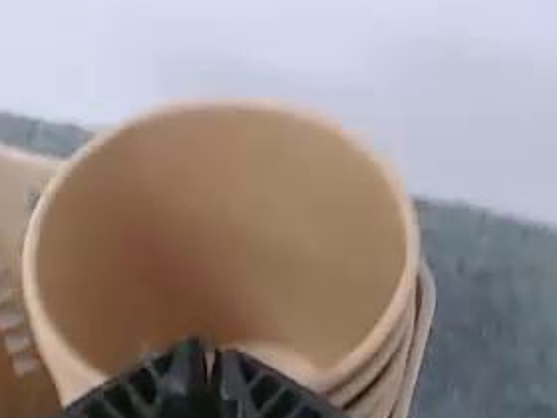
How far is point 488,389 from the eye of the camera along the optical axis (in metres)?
0.362

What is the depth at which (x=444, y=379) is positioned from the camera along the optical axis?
0.364m

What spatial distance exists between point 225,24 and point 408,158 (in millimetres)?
103

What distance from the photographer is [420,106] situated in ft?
1.243

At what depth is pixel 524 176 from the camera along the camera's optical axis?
0.395 m

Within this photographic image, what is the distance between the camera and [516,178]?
1.303 ft

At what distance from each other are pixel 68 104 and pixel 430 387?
213 mm

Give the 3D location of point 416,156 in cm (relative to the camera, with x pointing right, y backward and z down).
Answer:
(6.2, -40.3, -2.4)

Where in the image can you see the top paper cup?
(217, 225)

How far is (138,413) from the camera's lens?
112 millimetres

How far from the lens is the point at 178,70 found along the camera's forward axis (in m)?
0.399

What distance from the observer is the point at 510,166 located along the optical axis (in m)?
0.393

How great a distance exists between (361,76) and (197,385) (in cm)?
27.0

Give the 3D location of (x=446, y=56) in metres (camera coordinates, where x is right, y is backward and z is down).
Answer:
(0.067, -0.355, -0.060)

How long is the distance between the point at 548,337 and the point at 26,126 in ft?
0.854
